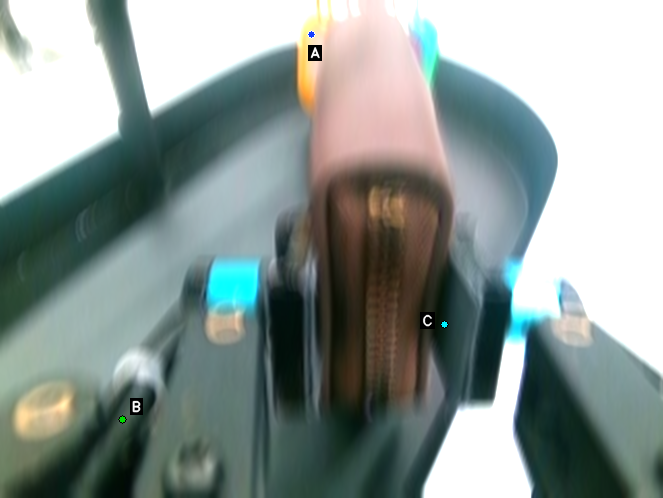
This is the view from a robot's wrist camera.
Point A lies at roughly seven inches from the camera.
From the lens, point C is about three inches away.
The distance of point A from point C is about six inches.
